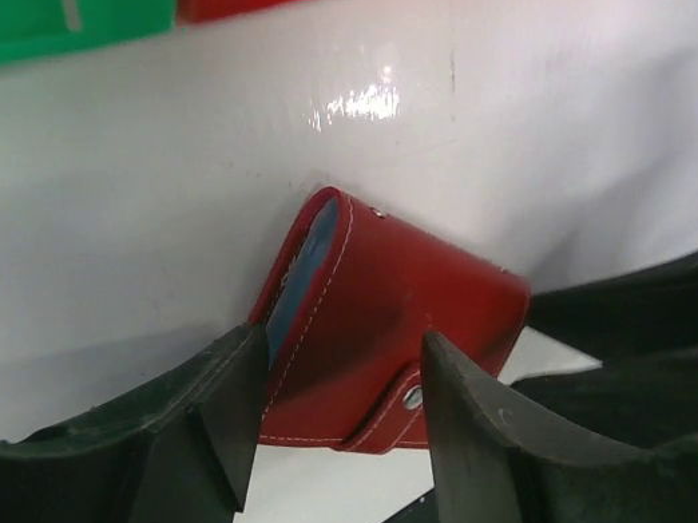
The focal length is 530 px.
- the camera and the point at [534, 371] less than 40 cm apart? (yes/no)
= yes
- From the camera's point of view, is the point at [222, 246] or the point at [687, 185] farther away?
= point at [687, 185]
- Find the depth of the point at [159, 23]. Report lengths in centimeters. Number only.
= 8.6
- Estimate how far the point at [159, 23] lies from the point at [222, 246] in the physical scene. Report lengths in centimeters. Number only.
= 6.7
